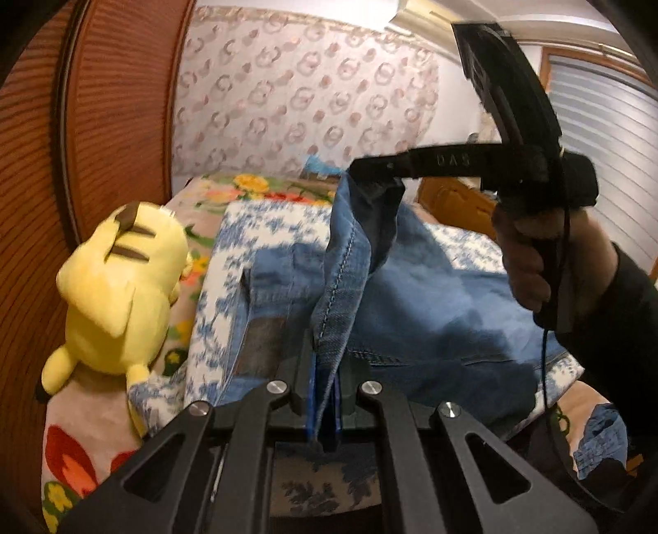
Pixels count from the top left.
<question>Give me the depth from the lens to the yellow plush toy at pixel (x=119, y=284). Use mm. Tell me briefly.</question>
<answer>I'd say 313 millimetres.</answer>
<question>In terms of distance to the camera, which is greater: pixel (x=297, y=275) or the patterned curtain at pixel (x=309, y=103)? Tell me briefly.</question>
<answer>The patterned curtain at pixel (x=309, y=103).</answer>
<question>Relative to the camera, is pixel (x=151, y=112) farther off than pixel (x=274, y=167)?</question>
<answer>No.</answer>
